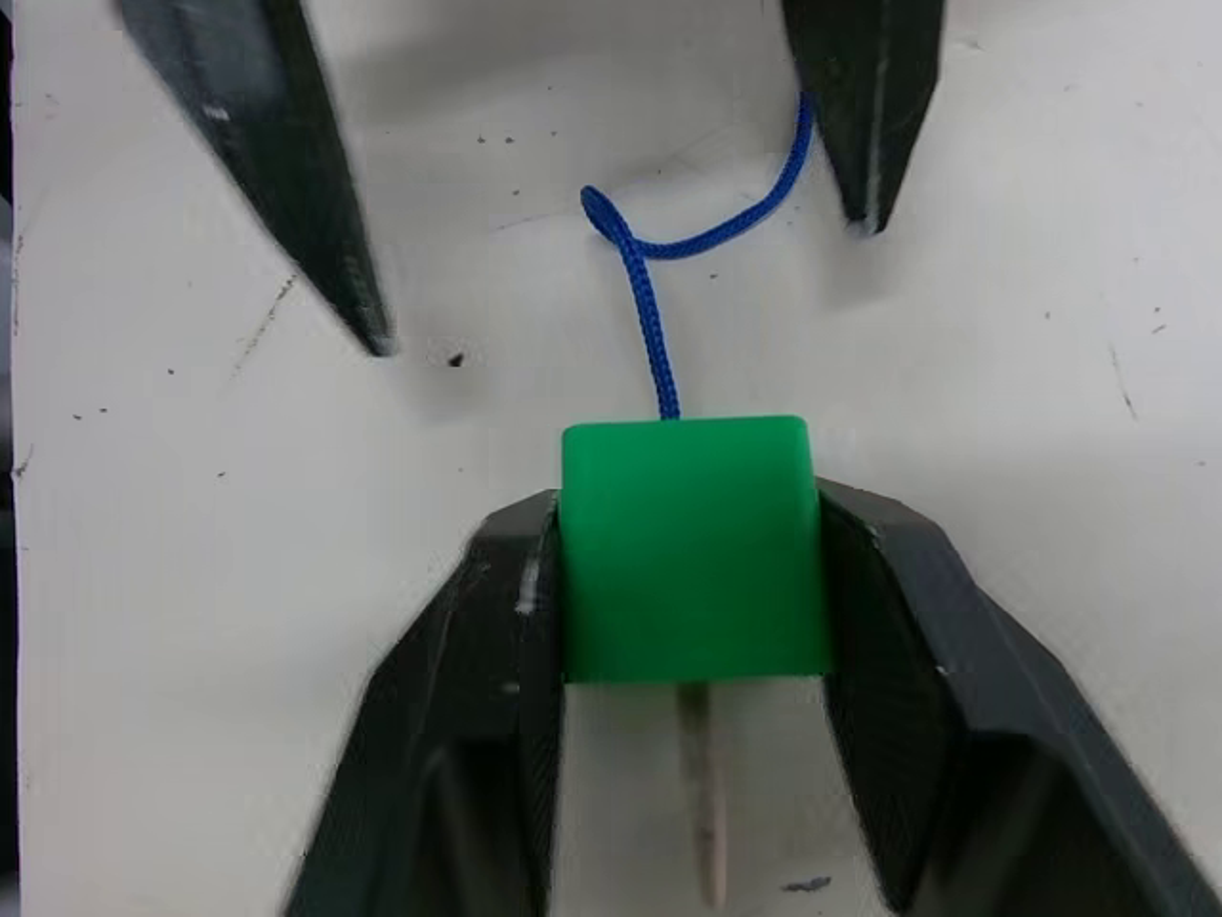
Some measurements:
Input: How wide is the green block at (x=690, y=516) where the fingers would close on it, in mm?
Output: around 28 millimetres
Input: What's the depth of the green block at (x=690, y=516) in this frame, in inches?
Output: around 3.3 inches
